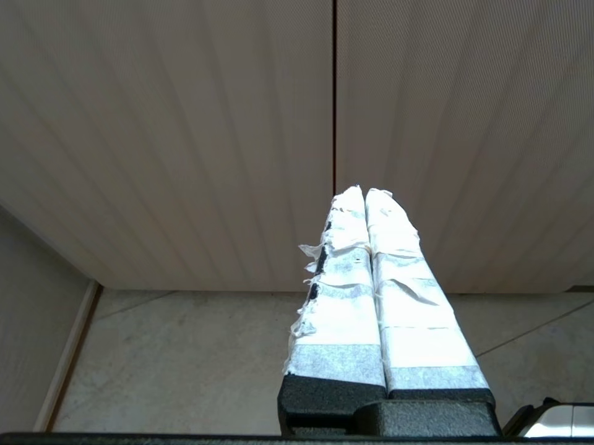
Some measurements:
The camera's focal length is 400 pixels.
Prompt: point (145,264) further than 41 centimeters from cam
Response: yes

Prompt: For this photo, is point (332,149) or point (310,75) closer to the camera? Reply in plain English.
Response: That would be point (310,75).

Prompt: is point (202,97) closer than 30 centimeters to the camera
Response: no

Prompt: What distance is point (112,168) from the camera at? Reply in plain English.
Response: Close to 46 centimeters.

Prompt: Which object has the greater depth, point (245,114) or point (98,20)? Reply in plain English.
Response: That would be point (245,114).

